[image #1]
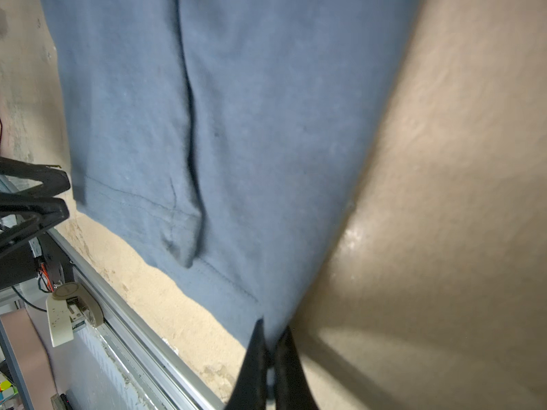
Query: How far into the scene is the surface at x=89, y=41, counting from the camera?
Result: 0.116 m
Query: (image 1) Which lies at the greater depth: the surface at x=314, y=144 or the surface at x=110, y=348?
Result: the surface at x=110, y=348
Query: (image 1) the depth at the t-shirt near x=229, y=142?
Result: 0.080 m
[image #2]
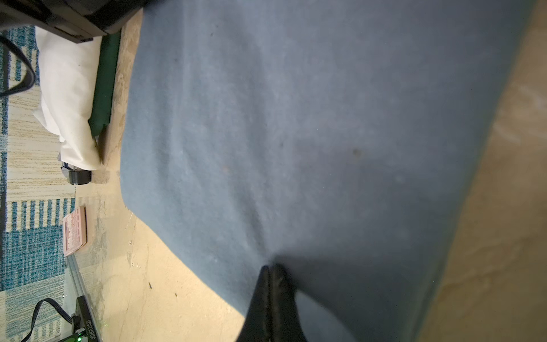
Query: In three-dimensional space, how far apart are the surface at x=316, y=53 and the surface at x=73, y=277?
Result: 0.694 m
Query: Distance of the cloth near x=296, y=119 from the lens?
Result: 0.078 m
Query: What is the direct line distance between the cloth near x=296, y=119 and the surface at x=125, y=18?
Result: 0.139 m
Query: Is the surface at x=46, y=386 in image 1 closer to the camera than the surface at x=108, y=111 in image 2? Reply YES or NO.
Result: NO
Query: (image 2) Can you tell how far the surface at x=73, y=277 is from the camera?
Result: 0.465 m
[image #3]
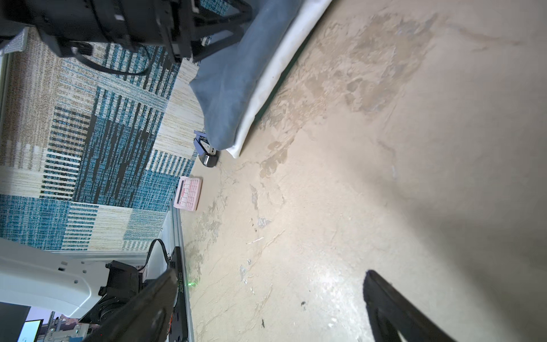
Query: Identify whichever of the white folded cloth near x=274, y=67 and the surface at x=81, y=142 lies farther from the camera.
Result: the surface at x=81, y=142
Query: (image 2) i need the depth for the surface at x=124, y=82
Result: 0.249 m
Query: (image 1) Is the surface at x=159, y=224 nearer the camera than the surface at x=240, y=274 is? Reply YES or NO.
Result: NO
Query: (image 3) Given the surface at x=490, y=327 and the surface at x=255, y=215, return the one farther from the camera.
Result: the surface at x=255, y=215
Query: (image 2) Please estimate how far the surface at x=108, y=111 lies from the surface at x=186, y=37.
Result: 0.247 m
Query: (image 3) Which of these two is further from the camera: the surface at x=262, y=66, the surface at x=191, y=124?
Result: the surface at x=191, y=124
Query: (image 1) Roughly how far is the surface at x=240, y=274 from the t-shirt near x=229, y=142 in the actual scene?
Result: 0.052 m
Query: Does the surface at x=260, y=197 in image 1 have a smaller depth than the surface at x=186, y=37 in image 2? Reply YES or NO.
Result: YES
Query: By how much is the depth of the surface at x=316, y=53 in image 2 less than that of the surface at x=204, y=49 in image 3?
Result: 0.187 m
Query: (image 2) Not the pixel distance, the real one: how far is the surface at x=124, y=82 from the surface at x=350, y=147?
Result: 0.300 m
